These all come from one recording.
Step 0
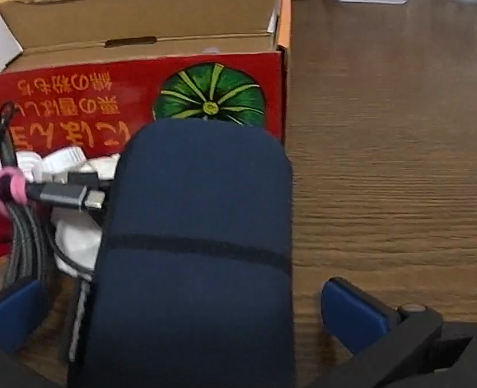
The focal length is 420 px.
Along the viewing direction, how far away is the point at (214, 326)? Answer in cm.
~12.2 centimetres
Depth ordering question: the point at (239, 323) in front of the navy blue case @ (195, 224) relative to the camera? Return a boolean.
true
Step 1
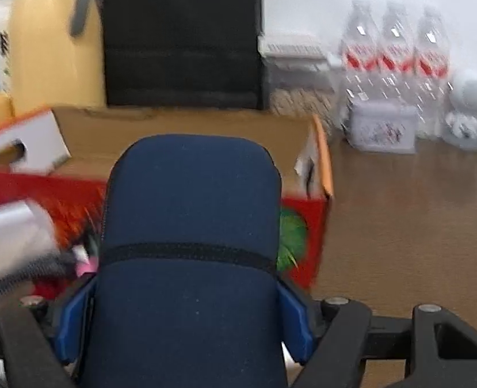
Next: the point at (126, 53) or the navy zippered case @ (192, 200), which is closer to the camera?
the navy zippered case @ (192, 200)
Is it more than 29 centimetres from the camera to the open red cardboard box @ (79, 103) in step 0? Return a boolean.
false
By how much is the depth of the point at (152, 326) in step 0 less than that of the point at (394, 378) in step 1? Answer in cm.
8.3 centimetres
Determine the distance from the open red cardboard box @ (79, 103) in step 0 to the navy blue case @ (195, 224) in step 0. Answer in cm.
~11.5 centimetres
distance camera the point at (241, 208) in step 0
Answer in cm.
~15.4 centimetres
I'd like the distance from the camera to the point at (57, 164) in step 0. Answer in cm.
~19.0 centimetres
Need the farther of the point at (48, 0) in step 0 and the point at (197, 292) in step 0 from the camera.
the point at (48, 0) in step 0
